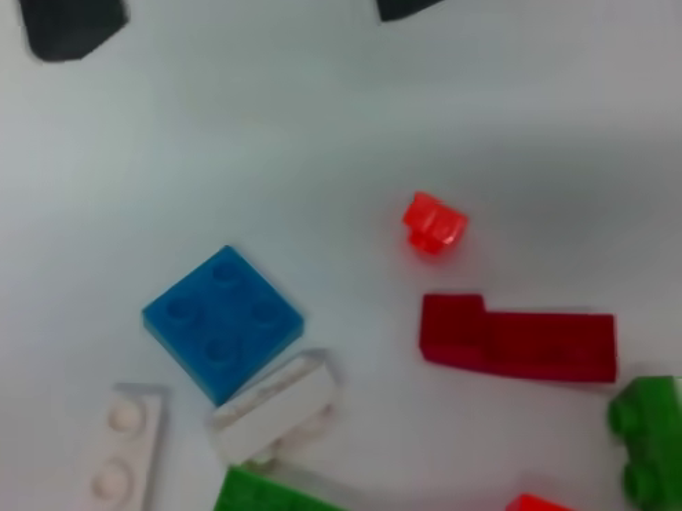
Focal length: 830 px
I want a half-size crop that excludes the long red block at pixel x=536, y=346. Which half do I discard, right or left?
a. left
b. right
b. right
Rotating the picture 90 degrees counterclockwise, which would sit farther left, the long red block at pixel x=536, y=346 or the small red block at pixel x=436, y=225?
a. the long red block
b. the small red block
b. the small red block
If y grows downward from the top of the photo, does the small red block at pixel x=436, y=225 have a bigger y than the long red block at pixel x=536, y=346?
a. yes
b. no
b. no
